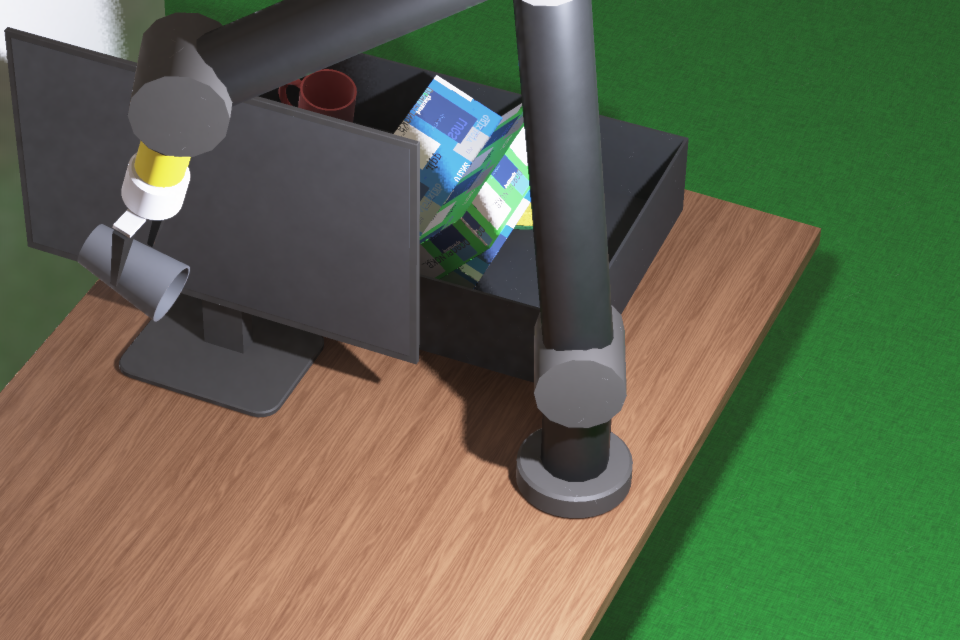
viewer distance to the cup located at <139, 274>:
3.2m
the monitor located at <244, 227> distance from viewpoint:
3.5m
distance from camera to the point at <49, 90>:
3.5m
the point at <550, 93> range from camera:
3.1m
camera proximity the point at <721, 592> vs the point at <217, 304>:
The point at <217, 304>
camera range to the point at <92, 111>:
3.5m
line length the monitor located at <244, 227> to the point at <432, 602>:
0.5m
